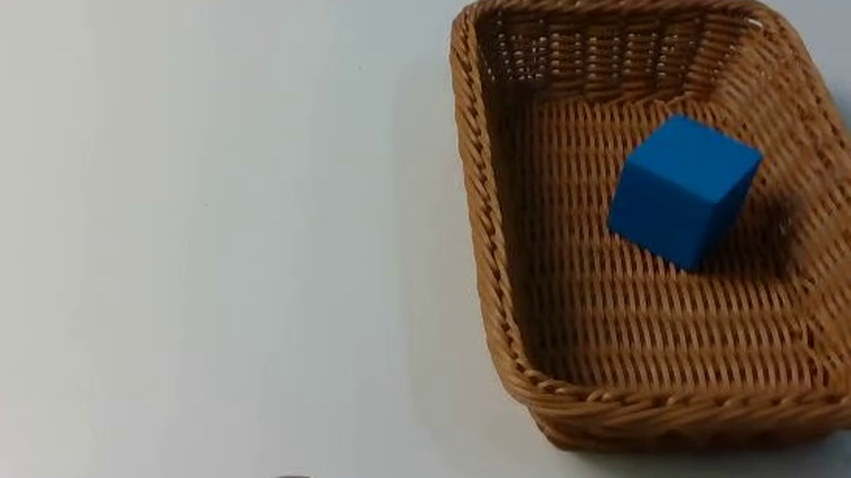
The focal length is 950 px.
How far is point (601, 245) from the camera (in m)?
0.524
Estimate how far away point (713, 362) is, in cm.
47.4
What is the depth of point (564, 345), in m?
0.480
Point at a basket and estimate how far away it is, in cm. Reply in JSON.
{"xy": [479, 191], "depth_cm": 47.2}
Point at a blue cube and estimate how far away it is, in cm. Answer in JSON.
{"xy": [684, 188], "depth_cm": 47.6}
